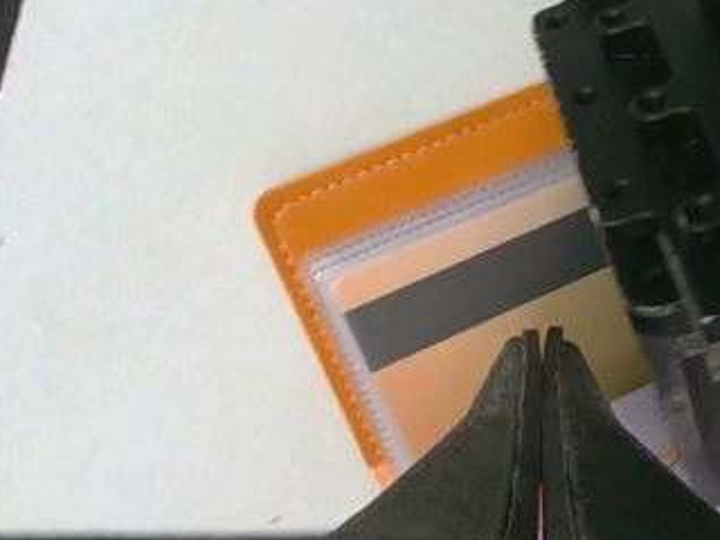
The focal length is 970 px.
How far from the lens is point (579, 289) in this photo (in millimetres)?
193

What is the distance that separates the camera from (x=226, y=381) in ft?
0.647

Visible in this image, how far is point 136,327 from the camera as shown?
0.193 metres

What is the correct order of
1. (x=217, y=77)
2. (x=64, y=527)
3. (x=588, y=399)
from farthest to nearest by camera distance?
(x=64, y=527), (x=217, y=77), (x=588, y=399)

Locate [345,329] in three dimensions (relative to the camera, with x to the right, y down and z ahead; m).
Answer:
(-0.002, 0.012, 0.194)

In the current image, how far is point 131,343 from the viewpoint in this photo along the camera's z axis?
0.638 ft

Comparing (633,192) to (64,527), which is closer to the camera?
(633,192)

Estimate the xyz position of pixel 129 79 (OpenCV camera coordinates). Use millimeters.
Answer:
(-40, -34, 182)

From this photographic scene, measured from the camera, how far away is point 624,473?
0.089 meters

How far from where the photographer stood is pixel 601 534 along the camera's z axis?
0.074 m

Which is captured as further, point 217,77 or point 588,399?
point 217,77

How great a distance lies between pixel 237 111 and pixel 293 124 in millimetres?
10

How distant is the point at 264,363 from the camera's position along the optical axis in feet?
0.644

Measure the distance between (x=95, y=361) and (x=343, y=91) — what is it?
0.069 meters

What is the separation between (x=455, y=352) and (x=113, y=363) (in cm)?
6.5

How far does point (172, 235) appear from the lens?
18.9 cm

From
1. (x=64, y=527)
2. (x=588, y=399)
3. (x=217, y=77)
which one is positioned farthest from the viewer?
(x=64, y=527)

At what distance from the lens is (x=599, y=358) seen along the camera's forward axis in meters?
0.197

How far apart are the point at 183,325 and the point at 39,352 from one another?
0.026 metres

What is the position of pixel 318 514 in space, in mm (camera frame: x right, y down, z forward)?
(-8, 50, 205)

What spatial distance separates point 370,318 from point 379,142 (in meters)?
0.034
